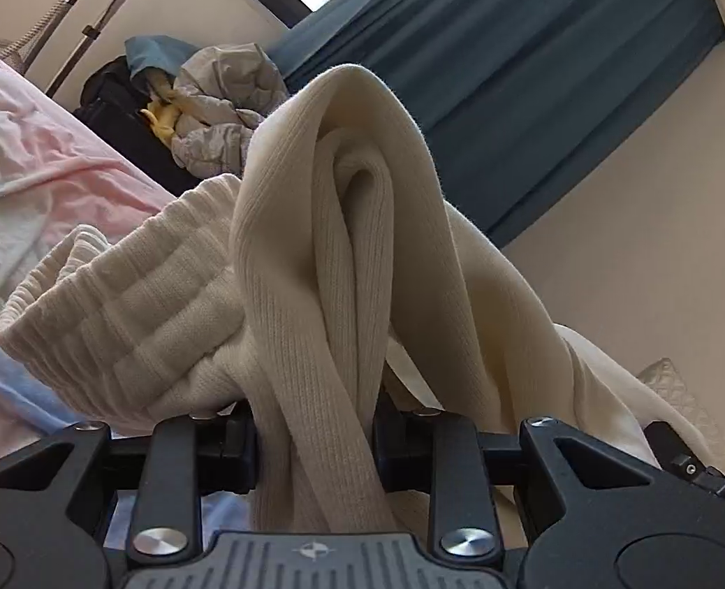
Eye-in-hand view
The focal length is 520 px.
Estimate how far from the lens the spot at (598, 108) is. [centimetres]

188.9

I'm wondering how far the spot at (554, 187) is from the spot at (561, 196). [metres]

0.062

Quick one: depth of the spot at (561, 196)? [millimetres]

2095

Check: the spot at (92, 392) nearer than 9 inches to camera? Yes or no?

Yes

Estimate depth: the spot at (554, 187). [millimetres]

2062

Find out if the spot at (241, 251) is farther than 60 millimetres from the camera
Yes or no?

Yes

